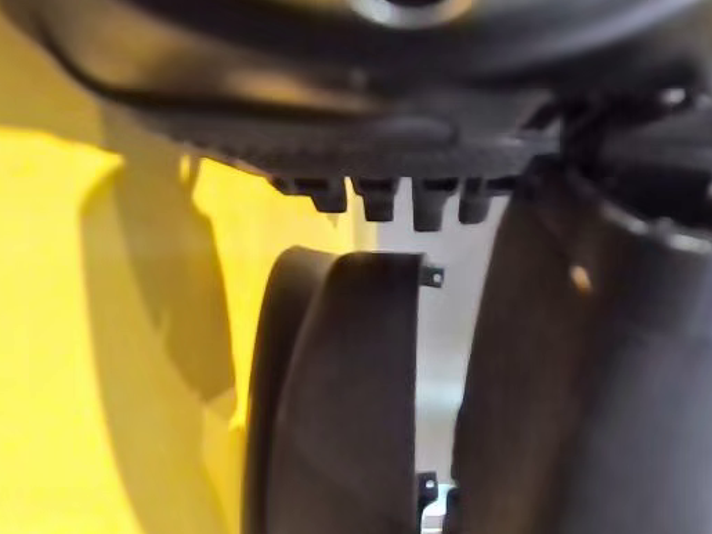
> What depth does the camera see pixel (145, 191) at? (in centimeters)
about 7.4 cm
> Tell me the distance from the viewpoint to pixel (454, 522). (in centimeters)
about 7.4 cm
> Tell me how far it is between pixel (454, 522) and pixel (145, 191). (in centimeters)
about 8.0 cm
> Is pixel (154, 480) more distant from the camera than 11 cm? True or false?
false
